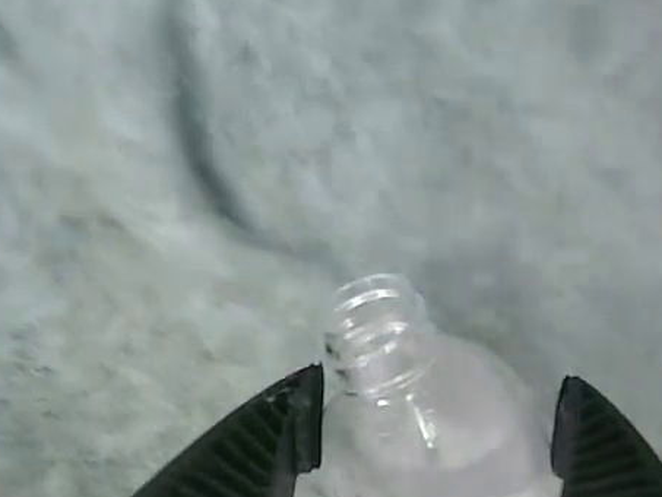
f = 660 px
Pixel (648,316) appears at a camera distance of 130 millimeters.
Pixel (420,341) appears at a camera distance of 143 millimeters.
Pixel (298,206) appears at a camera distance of 140 millimeters.
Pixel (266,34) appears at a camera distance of 129 millimeters.
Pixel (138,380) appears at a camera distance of 172 millimeters.
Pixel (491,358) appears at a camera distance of 143 millimeters.
